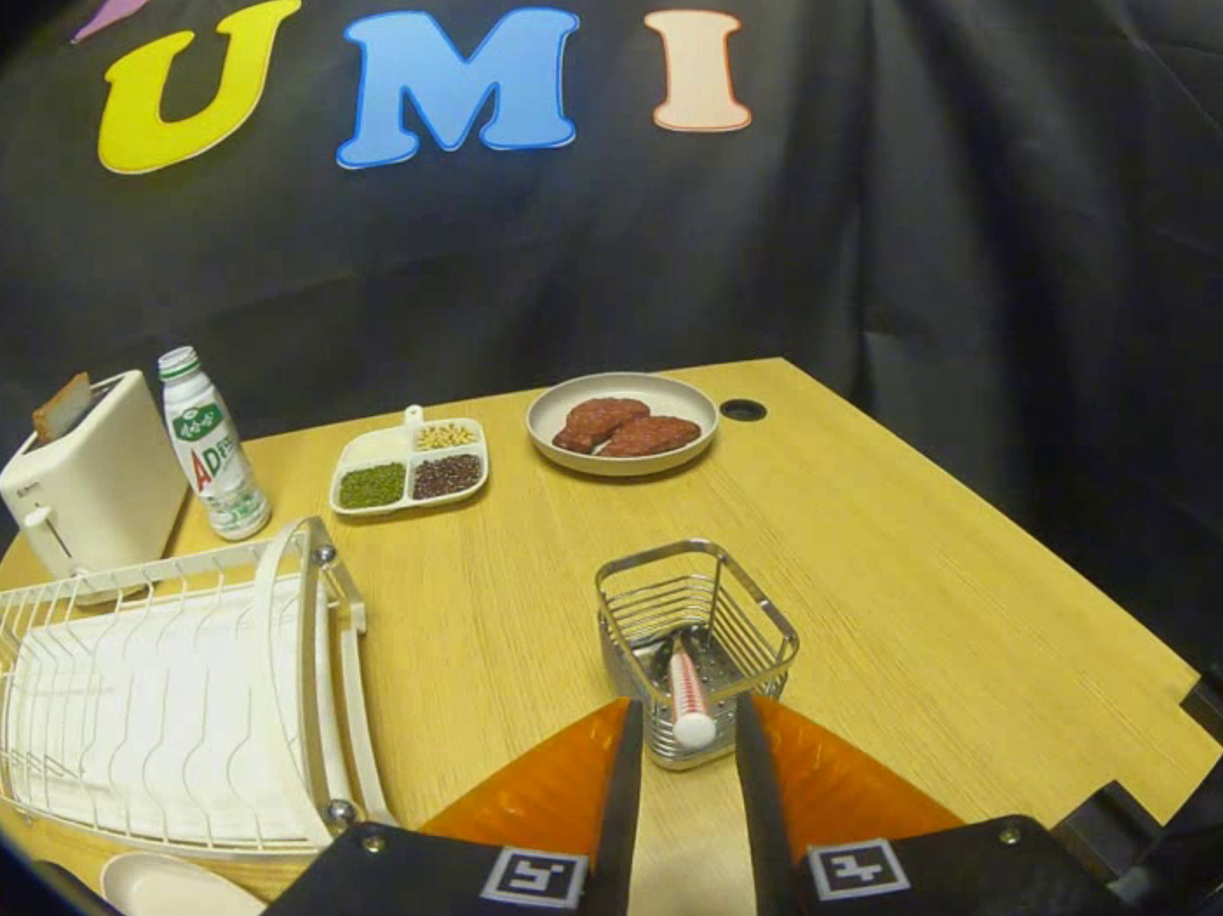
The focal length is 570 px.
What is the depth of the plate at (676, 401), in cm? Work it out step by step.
Physical size: about 19.7 cm
Opposite edges: (528, 424), (715, 424)
Size in the image = 715 - 528 = 187 px
Distance from the camera = focal length * physical size / size in the image = 570 * 19.7 / 187 = 60.0 cm
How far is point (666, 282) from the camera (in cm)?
87.2
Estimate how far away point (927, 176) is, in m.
0.79
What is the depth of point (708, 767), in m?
0.27
